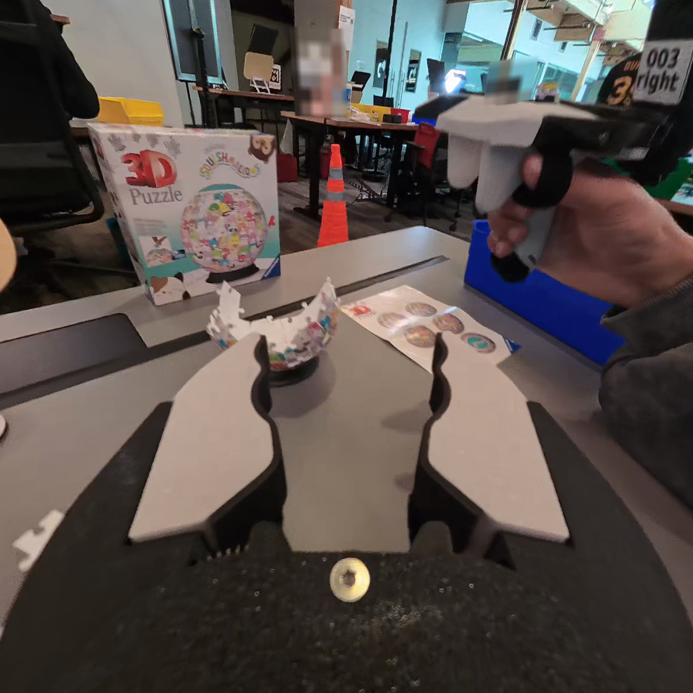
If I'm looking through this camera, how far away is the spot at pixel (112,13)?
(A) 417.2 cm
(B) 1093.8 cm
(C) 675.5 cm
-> A
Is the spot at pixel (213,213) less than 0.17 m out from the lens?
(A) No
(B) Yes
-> A
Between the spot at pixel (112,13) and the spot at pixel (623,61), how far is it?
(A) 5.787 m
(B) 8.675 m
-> A
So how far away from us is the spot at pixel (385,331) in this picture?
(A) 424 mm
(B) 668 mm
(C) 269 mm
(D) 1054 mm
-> A
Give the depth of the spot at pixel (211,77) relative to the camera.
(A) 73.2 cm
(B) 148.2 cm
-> B
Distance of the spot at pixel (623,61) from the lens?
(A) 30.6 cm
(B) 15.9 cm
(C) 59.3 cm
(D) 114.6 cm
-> D
